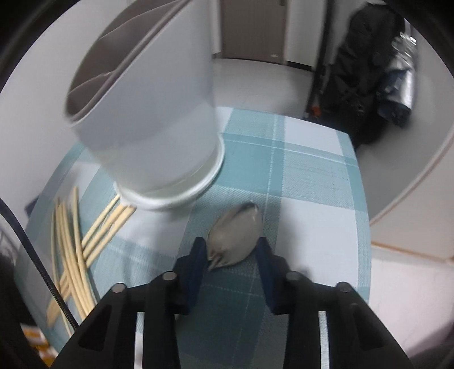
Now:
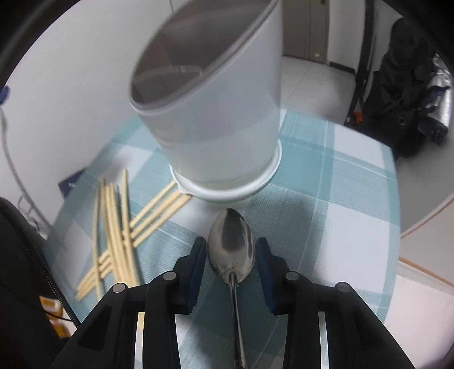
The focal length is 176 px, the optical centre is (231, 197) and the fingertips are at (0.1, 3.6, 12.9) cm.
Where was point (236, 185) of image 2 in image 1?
[177, 191]
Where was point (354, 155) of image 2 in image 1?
[308, 145]
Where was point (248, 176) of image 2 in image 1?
[188, 179]
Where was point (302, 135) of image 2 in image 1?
[249, 131]
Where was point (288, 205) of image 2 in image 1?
[235, 206]
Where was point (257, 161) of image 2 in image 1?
[194, 160]
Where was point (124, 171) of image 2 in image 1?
[75, 189]
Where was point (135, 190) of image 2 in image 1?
[85, 208]
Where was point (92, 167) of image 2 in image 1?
[48, 187]
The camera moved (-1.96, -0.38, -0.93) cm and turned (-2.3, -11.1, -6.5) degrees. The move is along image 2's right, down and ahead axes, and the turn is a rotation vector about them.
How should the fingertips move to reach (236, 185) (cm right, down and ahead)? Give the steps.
Same point in image 1: (177, 191)
Lens distortion: small
Without the rotation = (177, 191) rotated by (2.3, 11.1, 6.5) degrees = (214, 180)
Shift in x = 214 - 236 = -22 px
Pixels from centre = 214 - 231 = -17 px
Depth = (focal length · move right - pixels from centre · move ahead) / shift = (176 · (-1.96) - (-17) · (-0.93)) / (-22) = (-344.96 - 15.81) / (-22) = -360.77 / (-22) = 16.4 cm
Right of the camera = (x - centre x) · depth / focal length = (236 - 231) · 16.4 / 176 = 0.5 cm
Down from the camera = (y - centre y) · depth / focal length = (185 - 197) · 16.4 / 176 = -1.1 cm
Offset = (right, down, depth) - fingertips = (0.5, -1.1, 16.4) - (0.1, 3.6, 12.9) = (0.4, -4.7, 3.5) cm
Would the fingertips close on that exact spot? no
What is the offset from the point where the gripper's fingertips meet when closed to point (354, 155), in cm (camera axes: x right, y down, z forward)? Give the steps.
Same point in image 1: (308, 145)
Lens distortion: too large to triangulate
Depth ≈ 16.3 cm
Right of the camera ≈ 14.2 cm
Down from the camera ≈ -4.8 cm
Offset = (right, down, depth) - fingertips = (14.2, -4.8, 16.3) - (0.1, 3.6, 12.9) = (14.1, -8.4, 3.4) cm
Would the fingertips close on that exact spot? no
